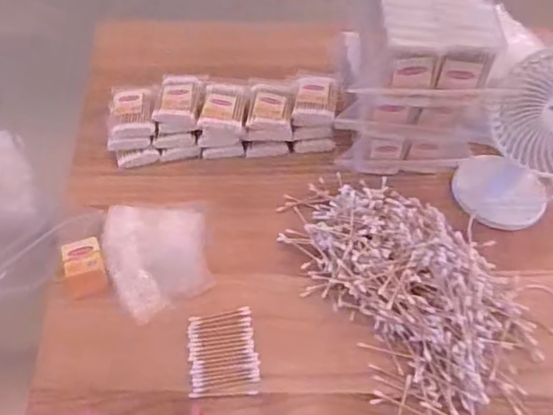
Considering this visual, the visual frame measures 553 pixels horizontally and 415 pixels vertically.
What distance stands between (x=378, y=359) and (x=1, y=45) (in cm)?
232.1

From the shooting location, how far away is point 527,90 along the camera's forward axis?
638 mm

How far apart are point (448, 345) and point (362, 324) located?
0.090 metres

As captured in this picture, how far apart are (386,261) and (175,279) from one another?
0.241 metres

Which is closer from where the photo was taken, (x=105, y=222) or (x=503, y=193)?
(x=105, y=222)

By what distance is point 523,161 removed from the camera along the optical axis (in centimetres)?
65.5

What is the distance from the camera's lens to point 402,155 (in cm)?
74.7

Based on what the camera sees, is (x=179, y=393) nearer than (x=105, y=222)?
Yes

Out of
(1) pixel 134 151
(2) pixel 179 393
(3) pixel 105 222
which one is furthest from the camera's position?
(1) pixel 134 151

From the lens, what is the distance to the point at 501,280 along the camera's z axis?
2.216ft

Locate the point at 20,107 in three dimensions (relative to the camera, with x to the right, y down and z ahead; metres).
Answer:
(-1.222, -0.479, 2.421)

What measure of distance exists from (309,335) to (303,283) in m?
0.061

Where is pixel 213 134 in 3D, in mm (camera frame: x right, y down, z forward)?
(-87, -100, 727)

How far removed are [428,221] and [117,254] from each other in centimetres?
37.3

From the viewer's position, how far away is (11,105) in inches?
95.29

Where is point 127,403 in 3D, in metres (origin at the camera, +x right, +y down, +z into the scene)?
(-0.155, 0.203, 0.543)

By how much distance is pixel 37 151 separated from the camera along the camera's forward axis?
2.299m

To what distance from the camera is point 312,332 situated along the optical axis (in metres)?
0.637

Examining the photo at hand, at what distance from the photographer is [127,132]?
702 millimetres

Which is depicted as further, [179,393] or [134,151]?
[134,151]

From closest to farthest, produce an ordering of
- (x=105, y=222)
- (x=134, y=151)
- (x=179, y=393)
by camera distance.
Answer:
(x=179, y=393) < (x=105, y=222) < (x=134, y=151)

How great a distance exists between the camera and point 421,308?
61.7cm

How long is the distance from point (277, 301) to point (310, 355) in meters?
0.071
